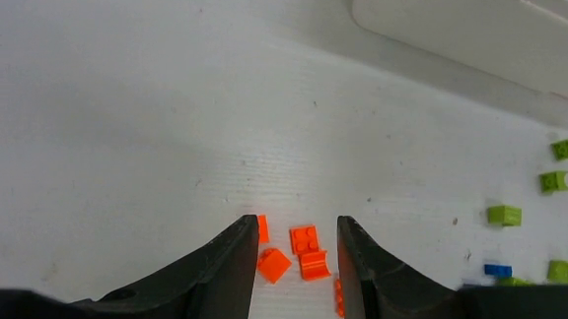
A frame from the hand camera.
> After rotating the photo 90 degrees counterclockwise, is the orange brick seen at 272,265 lower or higher than the blue lego seen at 500,272?
Lower.
> If my eyes are on the blue lego seen at 500,272 and I'm where the camera is, should I glance left or right to spot the orange brick seen at 272,265?
Left.
